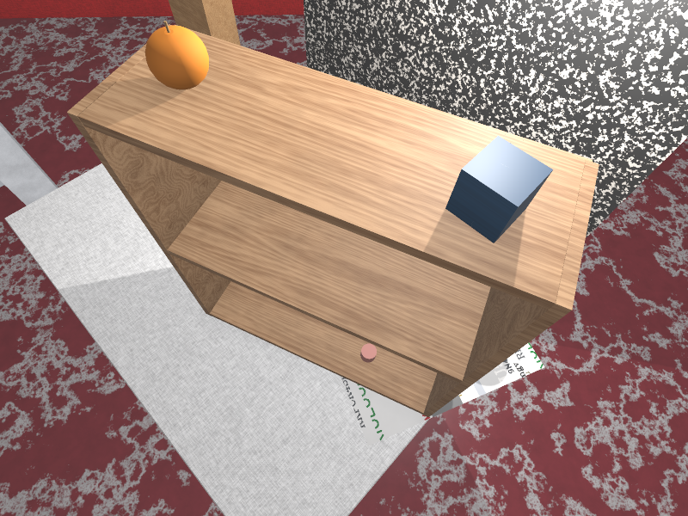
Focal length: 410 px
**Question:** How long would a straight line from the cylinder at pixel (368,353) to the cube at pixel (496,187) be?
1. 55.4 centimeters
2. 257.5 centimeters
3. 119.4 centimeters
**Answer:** 1. 55.4 centimeters

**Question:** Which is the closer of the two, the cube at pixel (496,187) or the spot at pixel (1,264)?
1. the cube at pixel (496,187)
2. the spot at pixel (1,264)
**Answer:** 1. the cube at pixel (496,187)

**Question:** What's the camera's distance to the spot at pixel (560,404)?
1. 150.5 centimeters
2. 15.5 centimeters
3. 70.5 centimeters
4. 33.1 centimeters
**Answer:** 1. 150.5 centimeters

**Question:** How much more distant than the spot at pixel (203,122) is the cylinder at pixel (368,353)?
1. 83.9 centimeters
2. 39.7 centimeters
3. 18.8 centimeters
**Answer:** 2. 39.7 centimeters

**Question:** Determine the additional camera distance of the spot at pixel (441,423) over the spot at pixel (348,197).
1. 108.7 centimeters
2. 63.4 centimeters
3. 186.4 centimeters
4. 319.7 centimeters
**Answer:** 1. 108.7 centimeters

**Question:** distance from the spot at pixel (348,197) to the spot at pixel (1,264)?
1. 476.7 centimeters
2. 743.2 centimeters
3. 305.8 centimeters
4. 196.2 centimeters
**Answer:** 4. 196.2 centimeters

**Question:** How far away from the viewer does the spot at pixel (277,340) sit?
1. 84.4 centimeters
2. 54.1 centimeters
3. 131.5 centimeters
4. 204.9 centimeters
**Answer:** 1. 84.4 centimeters

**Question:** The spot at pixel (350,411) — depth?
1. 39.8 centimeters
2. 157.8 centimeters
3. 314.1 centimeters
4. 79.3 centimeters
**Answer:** 4. 79.3 centimeters

